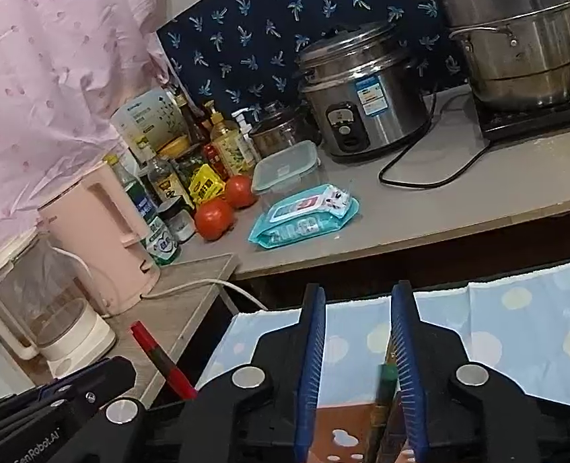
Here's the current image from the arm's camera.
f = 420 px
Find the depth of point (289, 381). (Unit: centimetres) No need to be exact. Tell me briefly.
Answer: The range from the camera to point (289, 381) is 8 cm.
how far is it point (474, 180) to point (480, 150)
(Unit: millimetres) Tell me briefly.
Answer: The distance separating point (474, 180) and point (480, 150) is roughly 105 mm.
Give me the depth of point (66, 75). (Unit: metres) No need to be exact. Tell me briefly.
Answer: Measured from the camera, point (66, 75) is 0.90 m away.
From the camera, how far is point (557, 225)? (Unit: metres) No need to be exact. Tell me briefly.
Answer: Measured from the camera, point (557, 225) is 0.55 m away.
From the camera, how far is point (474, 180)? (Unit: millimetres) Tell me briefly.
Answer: The estimated depth of point (474, 180) from the camera is 606 mm.
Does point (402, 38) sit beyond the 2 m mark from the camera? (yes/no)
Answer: No
